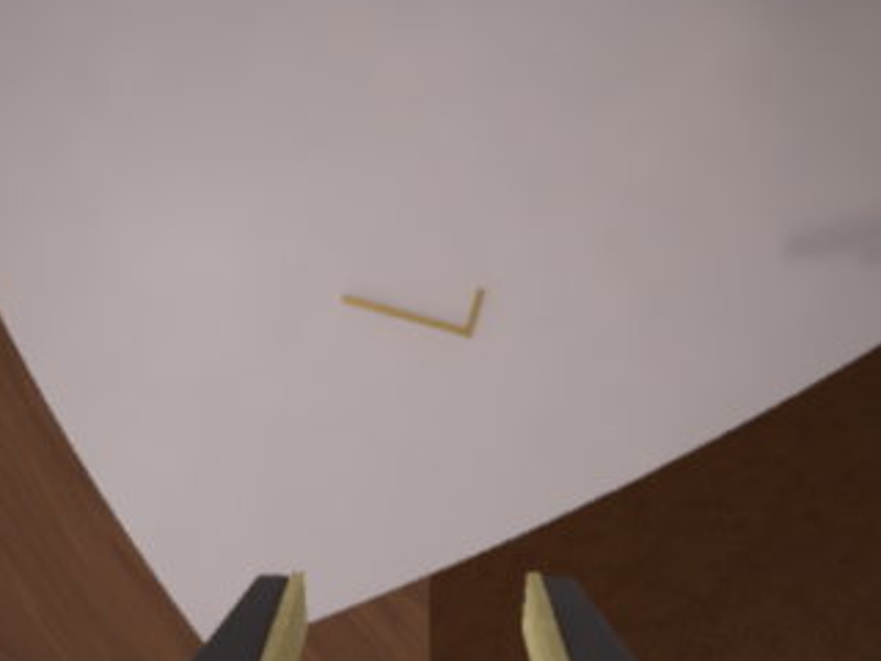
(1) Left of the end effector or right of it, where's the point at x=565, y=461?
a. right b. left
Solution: a
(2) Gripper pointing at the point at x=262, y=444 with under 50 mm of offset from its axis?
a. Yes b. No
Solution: b
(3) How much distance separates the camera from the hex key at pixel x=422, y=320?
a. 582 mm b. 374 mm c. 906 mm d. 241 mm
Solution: b
